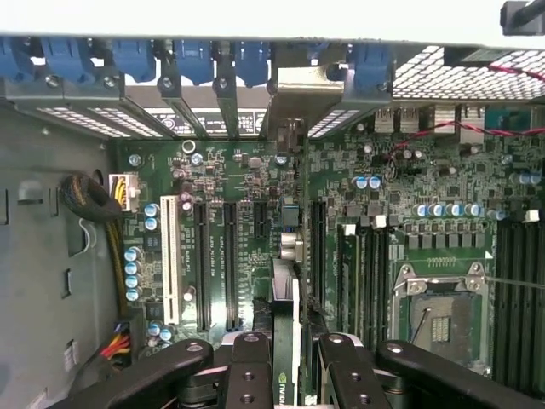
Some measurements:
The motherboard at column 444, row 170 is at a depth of 24.3 centimetres.
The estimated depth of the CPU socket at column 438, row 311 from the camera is 25.1 centimetres.
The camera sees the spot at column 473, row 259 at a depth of 25.3 centimetres.
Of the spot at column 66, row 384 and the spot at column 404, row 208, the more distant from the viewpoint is the spot at column 404, row 208.
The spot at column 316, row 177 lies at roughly 24.0 centimetres from the camera.
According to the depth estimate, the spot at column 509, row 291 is 25.4 centimetres from the camera.
